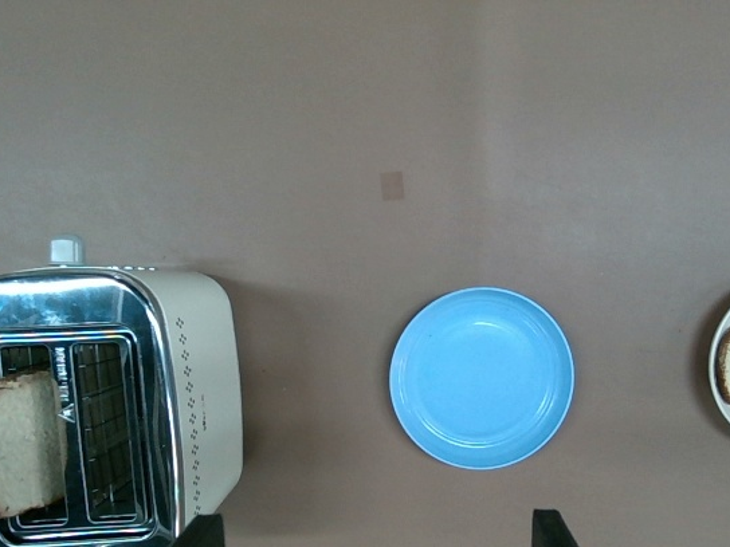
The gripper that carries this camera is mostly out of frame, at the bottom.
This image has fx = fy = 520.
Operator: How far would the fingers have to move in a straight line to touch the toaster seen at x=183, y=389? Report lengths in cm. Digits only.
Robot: 30.1
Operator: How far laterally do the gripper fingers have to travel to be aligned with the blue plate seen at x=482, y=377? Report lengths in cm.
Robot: 8.4 to the right
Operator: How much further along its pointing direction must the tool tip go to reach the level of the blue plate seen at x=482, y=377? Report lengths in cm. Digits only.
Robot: 40.7
